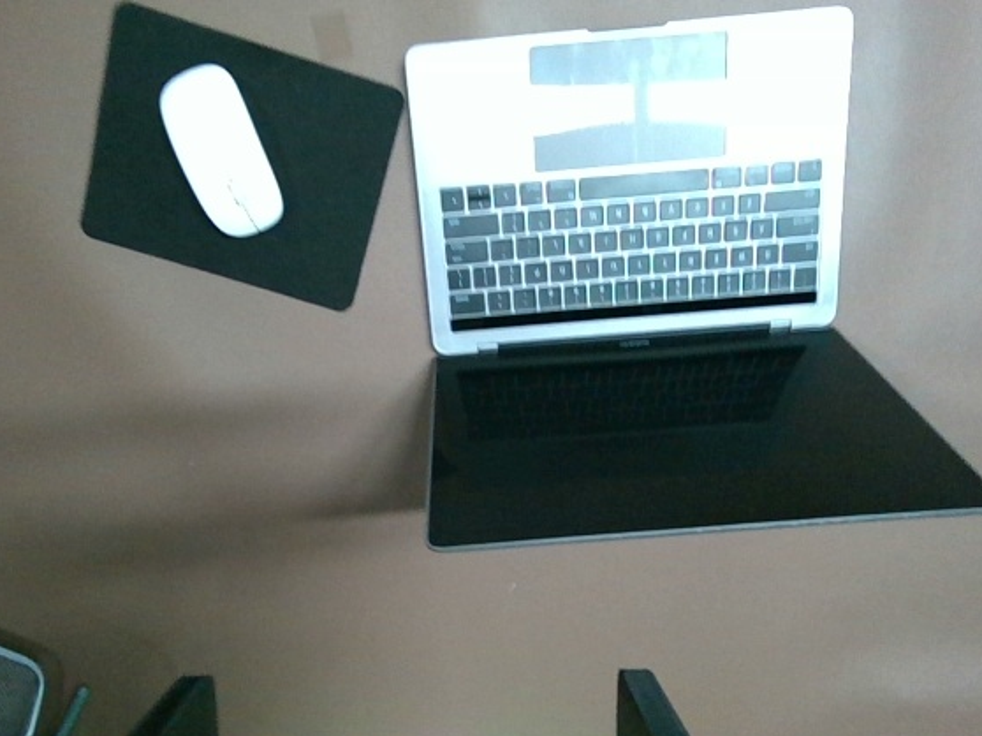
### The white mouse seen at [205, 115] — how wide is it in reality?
5.7 cm

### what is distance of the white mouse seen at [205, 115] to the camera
46.1 cm

